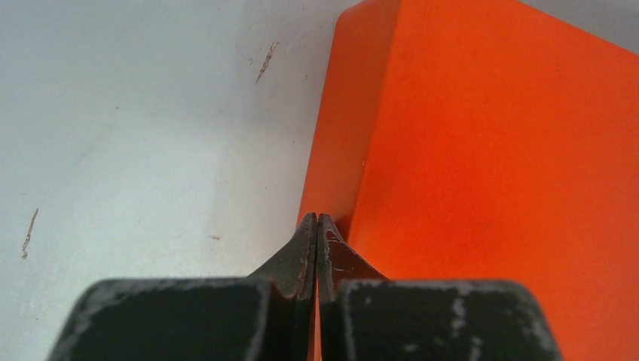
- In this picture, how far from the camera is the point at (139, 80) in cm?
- roughly 15.0 centimeters
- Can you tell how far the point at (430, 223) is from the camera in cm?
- roughly 14.7 centimeters
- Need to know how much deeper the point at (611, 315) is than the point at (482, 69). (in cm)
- roughly 5.9 centimeters
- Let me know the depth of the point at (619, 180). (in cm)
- roughly 17.9 centimeters
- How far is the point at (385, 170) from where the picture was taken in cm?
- roughly 13.6 centimeters
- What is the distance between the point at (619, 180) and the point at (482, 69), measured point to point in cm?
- roughly 11.5 centimeters
